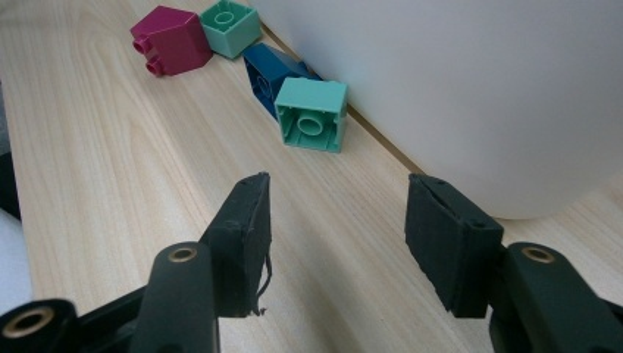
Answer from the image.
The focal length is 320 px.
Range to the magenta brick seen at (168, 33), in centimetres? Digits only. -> 19.4
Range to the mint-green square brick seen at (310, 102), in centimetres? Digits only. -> 14.9
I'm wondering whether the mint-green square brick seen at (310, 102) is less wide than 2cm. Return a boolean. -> false
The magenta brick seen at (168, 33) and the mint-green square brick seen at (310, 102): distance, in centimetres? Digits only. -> 11.1
